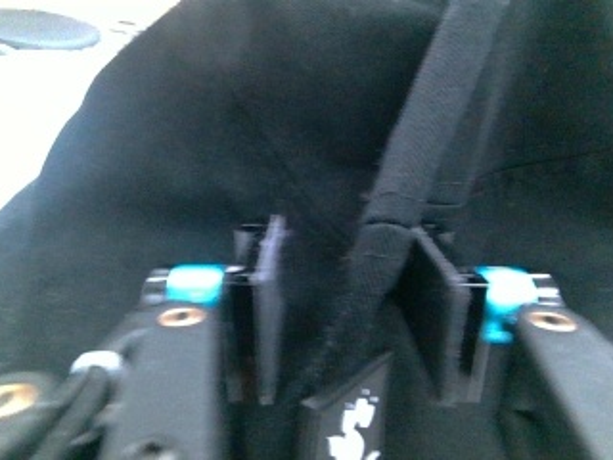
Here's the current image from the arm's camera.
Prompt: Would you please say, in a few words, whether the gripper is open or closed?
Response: Open, with a gap between its fingers.

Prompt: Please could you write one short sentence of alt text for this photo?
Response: A blurry close-up of a robotic gripper over dark fabric with a strap running across it.

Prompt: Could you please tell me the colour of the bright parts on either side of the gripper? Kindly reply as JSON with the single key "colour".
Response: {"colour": "light blue"}

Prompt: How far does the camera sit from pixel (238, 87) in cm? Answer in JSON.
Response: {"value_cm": 13.0}

